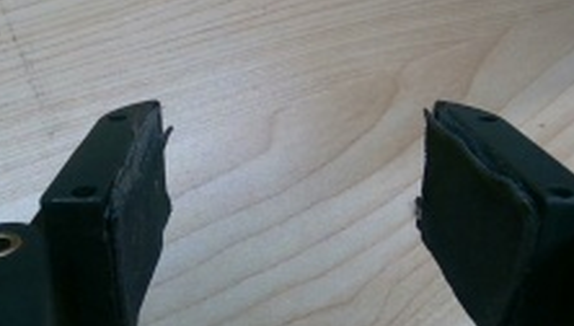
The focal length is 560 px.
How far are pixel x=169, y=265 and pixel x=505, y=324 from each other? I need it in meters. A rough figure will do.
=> 0.10 m
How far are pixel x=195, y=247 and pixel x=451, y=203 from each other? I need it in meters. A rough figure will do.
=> 0.08 m
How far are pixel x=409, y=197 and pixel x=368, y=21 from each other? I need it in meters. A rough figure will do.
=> 0.08 m
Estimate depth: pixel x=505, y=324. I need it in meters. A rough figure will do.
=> 0.09 m
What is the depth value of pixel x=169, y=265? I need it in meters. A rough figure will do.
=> 0.16 m
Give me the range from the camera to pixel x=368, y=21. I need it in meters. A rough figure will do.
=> 0.22 m
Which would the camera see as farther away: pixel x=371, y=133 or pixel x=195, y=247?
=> Pixel x=371, y=133
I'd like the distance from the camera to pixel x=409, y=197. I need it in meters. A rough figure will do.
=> 0.18 m
